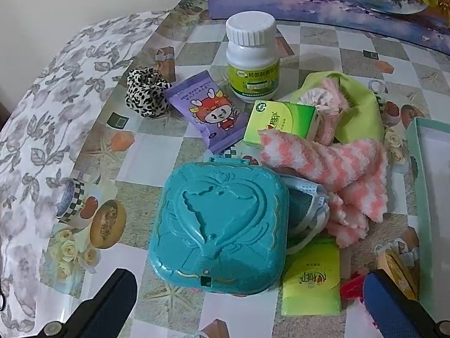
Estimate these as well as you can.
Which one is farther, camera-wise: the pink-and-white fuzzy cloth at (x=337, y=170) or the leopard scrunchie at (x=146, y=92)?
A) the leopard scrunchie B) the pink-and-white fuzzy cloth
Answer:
A
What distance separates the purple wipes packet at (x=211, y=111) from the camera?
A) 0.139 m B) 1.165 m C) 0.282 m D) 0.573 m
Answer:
C
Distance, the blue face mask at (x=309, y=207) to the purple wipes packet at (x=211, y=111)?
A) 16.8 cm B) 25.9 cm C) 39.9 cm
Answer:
A
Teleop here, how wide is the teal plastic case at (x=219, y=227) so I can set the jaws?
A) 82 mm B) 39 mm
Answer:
A
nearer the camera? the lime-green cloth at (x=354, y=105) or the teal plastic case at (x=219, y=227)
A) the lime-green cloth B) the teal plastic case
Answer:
B
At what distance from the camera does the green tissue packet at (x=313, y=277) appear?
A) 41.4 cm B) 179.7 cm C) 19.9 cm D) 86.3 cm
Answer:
C
